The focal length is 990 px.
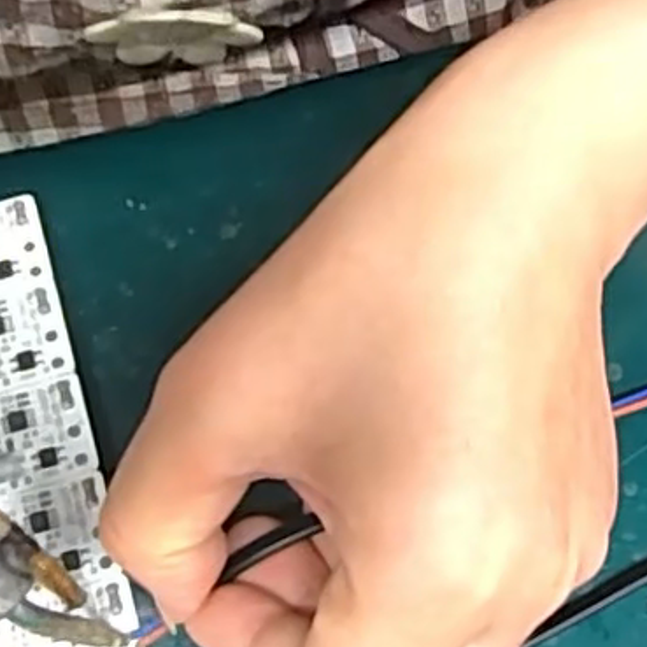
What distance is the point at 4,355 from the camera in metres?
0.246

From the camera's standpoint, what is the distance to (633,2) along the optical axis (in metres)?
0.197

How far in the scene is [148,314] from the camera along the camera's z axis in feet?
0.839

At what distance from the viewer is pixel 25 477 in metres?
0.231

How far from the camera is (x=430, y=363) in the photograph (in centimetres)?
16.3

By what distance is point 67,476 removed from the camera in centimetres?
23.0

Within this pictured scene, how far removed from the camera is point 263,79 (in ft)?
1.019

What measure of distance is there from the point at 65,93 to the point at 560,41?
0.528 feet

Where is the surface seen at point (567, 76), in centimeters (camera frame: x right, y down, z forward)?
(4.5, -4.4, 18.9)

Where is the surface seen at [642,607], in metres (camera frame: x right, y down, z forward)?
(0.071, 0.063, 0.209)

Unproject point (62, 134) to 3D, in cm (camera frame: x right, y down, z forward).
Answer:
(-7.4, -5.2, 31.0)

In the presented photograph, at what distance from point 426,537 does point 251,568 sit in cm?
6.2

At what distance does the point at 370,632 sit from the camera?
155mm

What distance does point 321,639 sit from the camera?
16.3 centimetres
